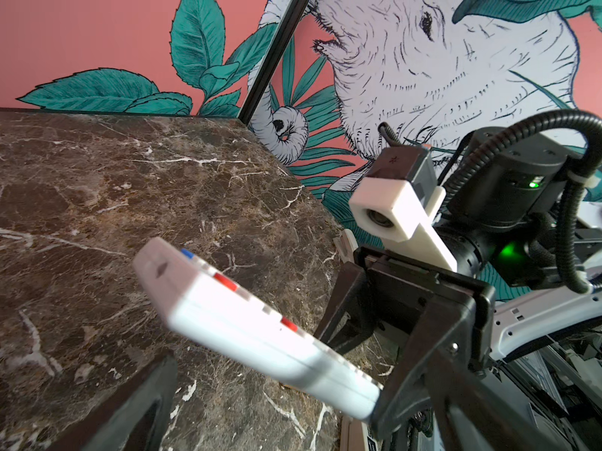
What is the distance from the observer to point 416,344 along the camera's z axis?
14.8cm

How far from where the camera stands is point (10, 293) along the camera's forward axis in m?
0.249

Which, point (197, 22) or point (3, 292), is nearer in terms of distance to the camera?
point (3, 292)

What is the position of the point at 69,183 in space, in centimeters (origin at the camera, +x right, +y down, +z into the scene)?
(-32.5, -5.6, 35.2)

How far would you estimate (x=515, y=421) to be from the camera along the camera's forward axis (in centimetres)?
6.3

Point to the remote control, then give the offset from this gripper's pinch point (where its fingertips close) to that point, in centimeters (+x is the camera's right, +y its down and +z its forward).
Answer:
(242, 320), offset (-1.5, -2.2, -2.2)

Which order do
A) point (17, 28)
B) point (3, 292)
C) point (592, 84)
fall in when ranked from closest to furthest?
point (3, 292)
point (17, 28)
point (592, 84)

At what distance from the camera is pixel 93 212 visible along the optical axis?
34.5 centimetres

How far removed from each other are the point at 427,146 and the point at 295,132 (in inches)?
15.31

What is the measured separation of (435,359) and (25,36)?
0.598 meters

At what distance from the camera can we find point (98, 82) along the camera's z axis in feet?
1.532

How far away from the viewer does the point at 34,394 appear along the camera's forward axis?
22.0cm

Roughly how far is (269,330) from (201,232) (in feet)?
1.267

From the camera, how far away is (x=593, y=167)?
0.158m

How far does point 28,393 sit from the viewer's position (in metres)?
0.218

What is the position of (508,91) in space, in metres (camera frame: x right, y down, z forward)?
(0.455, -0.275, 0.550)

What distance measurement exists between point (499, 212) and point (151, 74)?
653mm

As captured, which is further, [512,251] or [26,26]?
[26,26]
